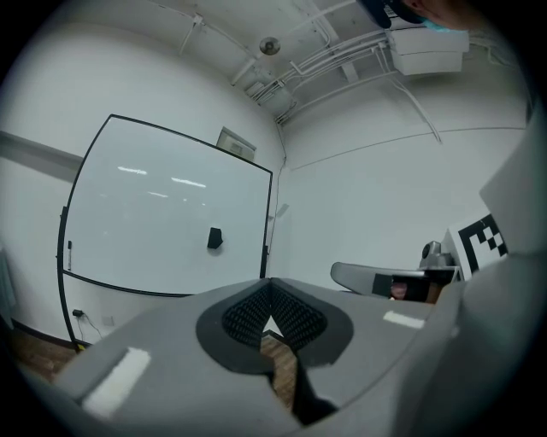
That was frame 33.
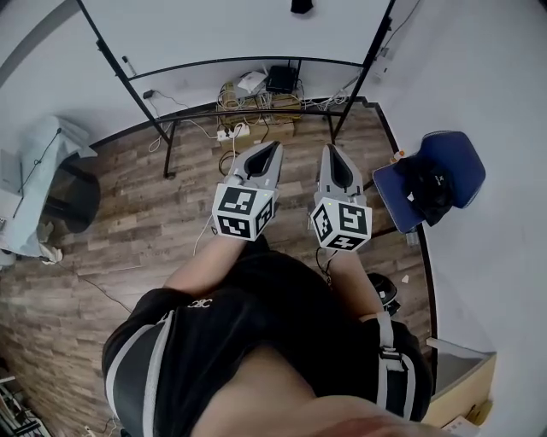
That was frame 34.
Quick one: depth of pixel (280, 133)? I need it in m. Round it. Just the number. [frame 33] 1.78
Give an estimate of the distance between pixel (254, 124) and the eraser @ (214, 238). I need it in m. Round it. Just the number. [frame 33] 1.49
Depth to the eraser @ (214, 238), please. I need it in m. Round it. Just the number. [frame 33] 0.66
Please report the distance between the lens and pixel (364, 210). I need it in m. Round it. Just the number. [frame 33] 0.98
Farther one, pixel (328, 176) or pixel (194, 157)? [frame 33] pixel (328, 176)
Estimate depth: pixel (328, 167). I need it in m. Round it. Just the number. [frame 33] 1.28
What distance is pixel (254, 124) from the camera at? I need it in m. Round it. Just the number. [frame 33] 1.41
